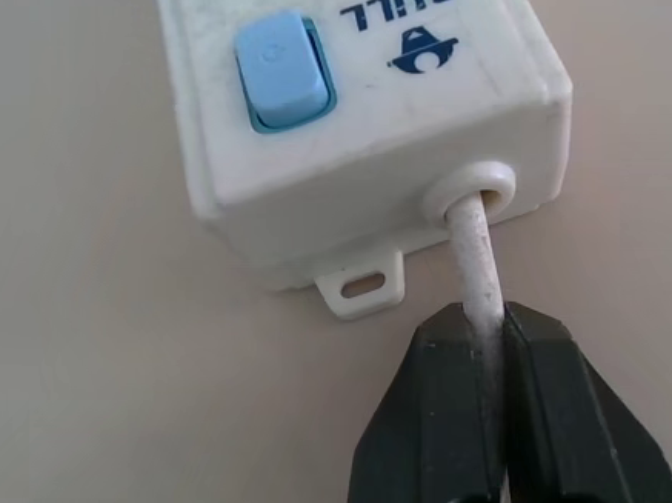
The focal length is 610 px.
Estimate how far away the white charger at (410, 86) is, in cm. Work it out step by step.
Real size ≈ 6.0 cm
Edge pixels: (179, 124), (560, 63)
Size in pixels = sqrt((560 - 179)^2 + (124 - 63)^2) = 386 px
Depth = focal length * real size / size in pixels = 610 * 6.0 / 386 = 9.5 cm
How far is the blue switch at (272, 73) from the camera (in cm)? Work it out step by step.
Real size ≈ 1.2 cm
Edge pixels: (243, 81), (322, 60)
Size in pixels = sqrt((322 - 243)^2 + (81 - 60)^2) = 82 px
Depth = focal length * real size / size in pixels = 610 * 1.2 / 82 = 8.9 cm
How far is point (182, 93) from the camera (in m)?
0.098
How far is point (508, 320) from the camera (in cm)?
8.7
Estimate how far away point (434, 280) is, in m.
0.116
